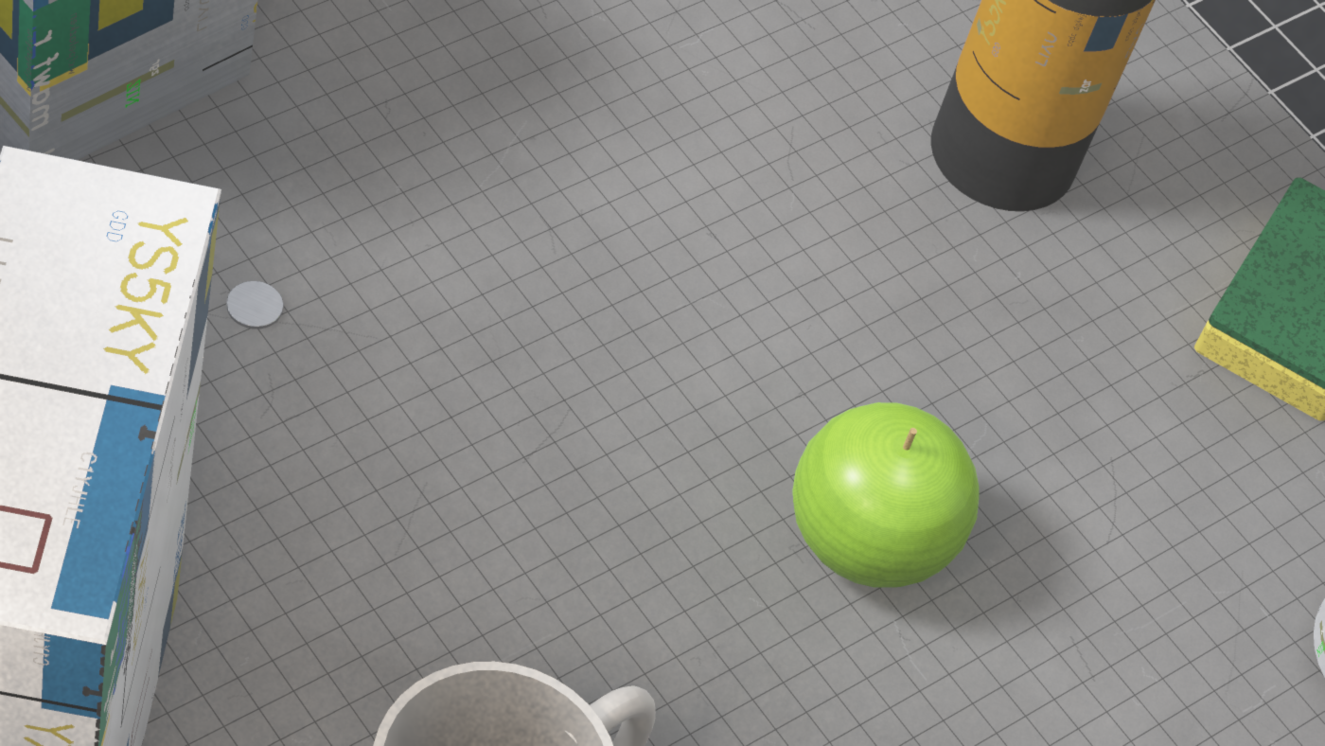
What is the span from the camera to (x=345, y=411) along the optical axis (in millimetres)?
1132

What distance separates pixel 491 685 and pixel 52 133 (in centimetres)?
30.9

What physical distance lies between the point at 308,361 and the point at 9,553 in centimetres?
33.4

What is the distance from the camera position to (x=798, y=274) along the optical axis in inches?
47.46

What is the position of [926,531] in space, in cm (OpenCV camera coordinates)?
(9.1, 5.4, 108.7)

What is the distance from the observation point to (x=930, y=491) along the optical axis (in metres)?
1.09

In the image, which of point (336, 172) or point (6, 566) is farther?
point (336, 172)

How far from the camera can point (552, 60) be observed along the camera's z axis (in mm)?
1246

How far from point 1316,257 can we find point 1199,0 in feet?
4.44

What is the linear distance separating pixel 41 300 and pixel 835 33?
0.50 meters

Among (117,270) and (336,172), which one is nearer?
(117,270)

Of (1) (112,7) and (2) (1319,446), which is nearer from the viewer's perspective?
(1) (112,7)

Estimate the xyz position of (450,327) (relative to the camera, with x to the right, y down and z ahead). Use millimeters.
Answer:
(-78, -17, 1162)

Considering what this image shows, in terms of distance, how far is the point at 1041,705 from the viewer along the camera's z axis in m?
1.11

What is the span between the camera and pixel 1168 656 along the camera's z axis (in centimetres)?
113.4

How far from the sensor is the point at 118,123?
3.856 ft

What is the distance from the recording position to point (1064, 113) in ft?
3.92

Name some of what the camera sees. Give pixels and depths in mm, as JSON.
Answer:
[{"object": "coin", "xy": [255, 305], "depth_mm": 1149}]
